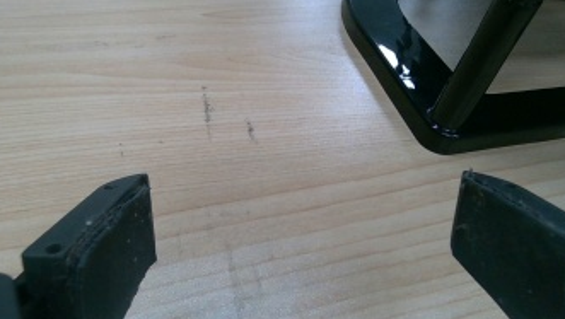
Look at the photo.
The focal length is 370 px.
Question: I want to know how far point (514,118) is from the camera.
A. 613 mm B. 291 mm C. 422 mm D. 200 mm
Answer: D

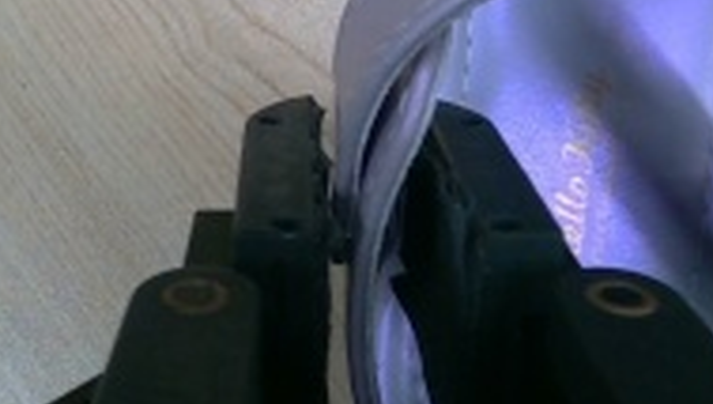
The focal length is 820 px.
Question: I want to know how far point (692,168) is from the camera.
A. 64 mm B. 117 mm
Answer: B

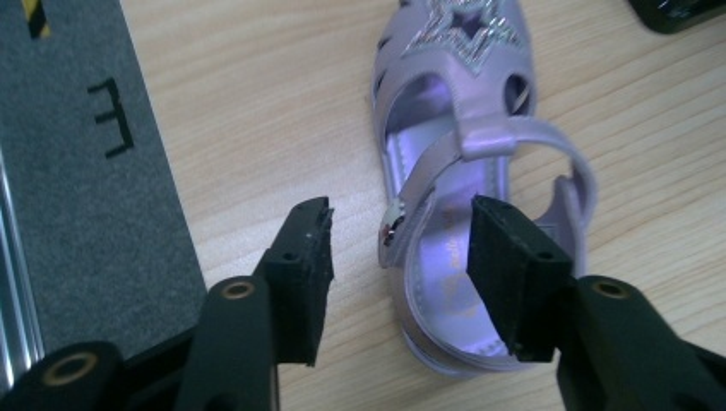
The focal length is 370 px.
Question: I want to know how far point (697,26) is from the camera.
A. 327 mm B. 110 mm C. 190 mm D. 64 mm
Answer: C

